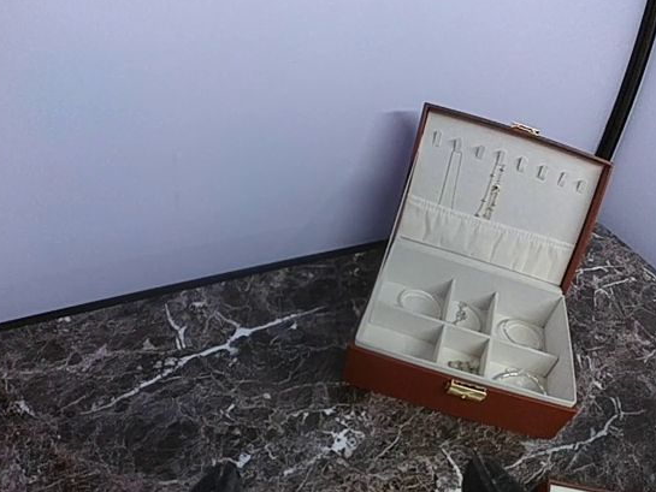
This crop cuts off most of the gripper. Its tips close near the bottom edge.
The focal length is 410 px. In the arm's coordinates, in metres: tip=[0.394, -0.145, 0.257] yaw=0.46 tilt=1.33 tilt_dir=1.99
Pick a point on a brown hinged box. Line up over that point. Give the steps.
Brown hinged box: pixel (464, 335)
Going straight down, the gripper lands: below the image
Error right in the image ≈ 0.154 m
Error up in the image ≈ 0.252 m
Image right, in the arm's axes = (cos(yaw), sin(yaw)) = (cos(0.46), sin(0.46)) = (0.896, 0.444)
Image up, in the arm's axes = (-sin(yaw), cos(yaw)) = (-0.444, 0.896)
Move = error right × image right + error up × image up = 0.154 × (0.896, 0.444) + 0.252 × (-0.444, 0.896) = (0.026, 0.294) m
Goal = tip + move = (0.394, -0.145) + (0.026, 0.294) = (0.420, 0.149) m
Length of the move = √(0.026² + 0.294²) = 0.295 m
Lined up to begin with (within 0.02 m)? 0.295 ≥ 0.02, so no
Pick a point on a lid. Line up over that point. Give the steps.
Lid: pixel (503, 196)
Going straight down, the gripper lands: below the image
Error right in the image ≈ 0.198 m
Error up in the image ≈ 0.370 m
Image right, in the arm's axes = (cos(yaw), sin(yaw)) = (cos(0.46), sin(0.46)) = (0.896, 0.444)
Image up, in the arm's axes = (-sin(yaw), cos(yaw)) = (-0.444, 0.896)
Move = error right × image right + error up × image up = 0.198 × (0.896, 0.444) + 0.370 × (-0.444, 0.896) = (0.013, 0.419) m
Goal = tip + move = (0.394, -0.145) + (0.013, 0.419) = (0.407, 0.274) m
Length of the move = √(0.013² + 0.419²) = 0.419 m
Lined up to begin with (within 0.02 m)? 0.419 ≥ 0.02, so no
